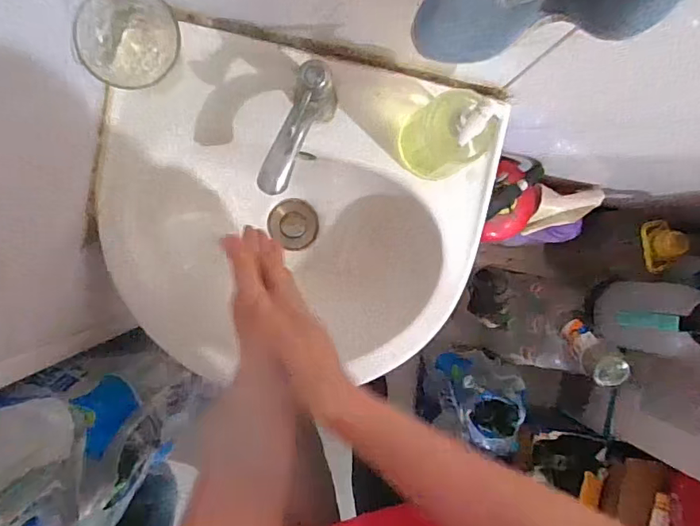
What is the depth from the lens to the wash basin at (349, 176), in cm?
59.1
